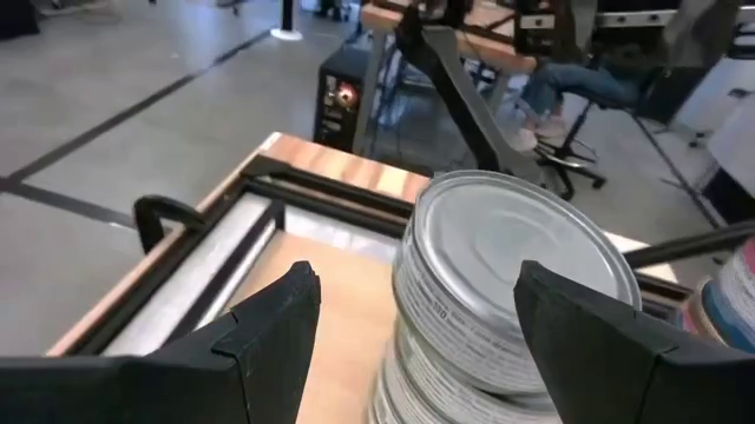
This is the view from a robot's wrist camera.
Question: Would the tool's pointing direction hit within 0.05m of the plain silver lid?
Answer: yep

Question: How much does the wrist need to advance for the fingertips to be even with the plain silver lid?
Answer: 0.05m

